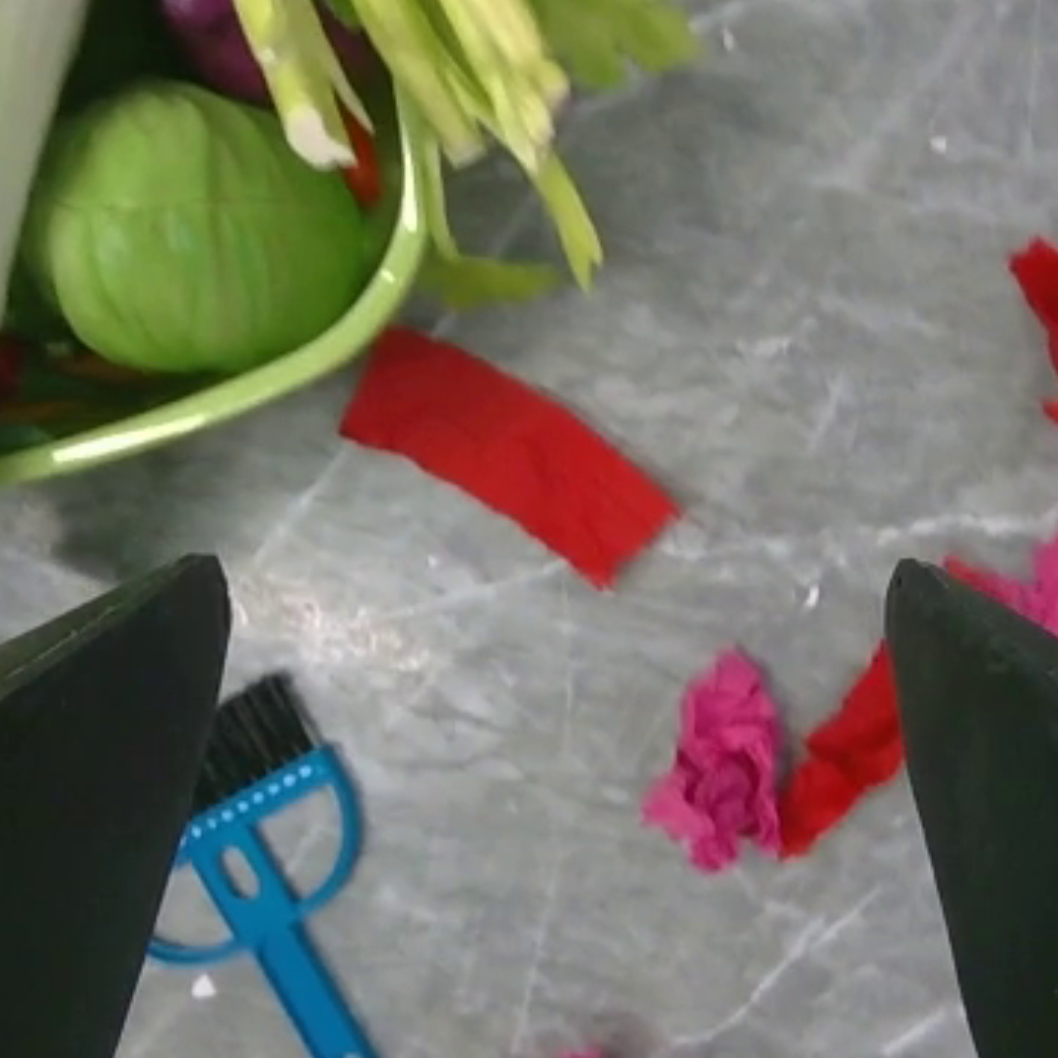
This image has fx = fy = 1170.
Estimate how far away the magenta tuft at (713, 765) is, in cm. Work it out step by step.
True size ≈ 6.7 cm
Edges: (708, 870), (720, 658)
Apparent size = √((720 − 708)² + (870 − 658)²) = 212 px
Depth = focal length × true size / apparent size = 1170 × 6.7 / 212 = 37.0 cm
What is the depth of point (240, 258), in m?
0.32
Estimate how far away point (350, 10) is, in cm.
29.3
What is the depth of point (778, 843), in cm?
37.3
